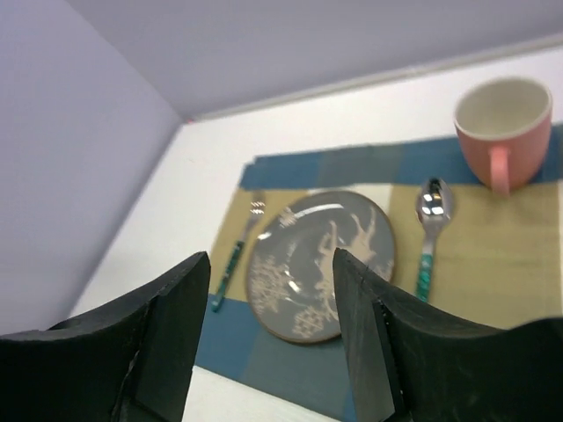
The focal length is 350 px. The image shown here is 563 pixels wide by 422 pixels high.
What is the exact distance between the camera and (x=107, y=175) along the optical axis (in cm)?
80.7

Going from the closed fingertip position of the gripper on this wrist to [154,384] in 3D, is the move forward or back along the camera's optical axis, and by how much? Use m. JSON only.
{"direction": "back", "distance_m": 0.064}

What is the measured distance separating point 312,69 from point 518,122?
1.395 feet

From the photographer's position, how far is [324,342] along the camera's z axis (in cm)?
40.0

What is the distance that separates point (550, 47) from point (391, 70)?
0.225m

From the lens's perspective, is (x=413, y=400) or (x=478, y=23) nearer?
(x=413, y=400)

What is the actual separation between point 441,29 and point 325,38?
18.8 cm

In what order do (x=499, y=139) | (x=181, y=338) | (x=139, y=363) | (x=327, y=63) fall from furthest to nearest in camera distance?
(x=327, y=63)
(x=499, y=139)
(x=181, y=338)
(x=139, y=363)

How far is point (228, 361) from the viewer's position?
0.456 m

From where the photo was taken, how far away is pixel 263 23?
0.621 metres

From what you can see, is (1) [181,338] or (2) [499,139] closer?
(1) [181,338]

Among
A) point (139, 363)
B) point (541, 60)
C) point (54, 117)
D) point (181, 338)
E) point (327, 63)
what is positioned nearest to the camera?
point (139, 363)

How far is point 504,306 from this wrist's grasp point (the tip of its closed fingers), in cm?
28.7

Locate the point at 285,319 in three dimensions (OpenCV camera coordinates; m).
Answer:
(0.003, 0.132, 0.434)

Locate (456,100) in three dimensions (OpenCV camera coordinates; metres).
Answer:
(0.249, -0.163, 0.497)

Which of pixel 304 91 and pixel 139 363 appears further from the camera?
pixel 304 91

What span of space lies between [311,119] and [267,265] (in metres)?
0.306

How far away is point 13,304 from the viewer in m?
0.665

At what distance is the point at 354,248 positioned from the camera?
440 mm

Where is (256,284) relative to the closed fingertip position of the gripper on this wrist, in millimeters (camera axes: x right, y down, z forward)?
(-32, 80, 340)

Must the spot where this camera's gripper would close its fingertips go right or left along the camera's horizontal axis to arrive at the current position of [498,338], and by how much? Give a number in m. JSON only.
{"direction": "right", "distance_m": 0.031}

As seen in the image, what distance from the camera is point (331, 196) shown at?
1.650 feet

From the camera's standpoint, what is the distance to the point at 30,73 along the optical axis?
2.242ft

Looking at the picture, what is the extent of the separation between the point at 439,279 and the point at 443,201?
9.1cm

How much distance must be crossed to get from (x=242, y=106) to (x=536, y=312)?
702 mm

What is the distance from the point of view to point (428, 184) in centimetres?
41.6

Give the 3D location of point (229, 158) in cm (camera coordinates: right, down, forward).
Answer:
(-11.3, -11.5, 72.8)
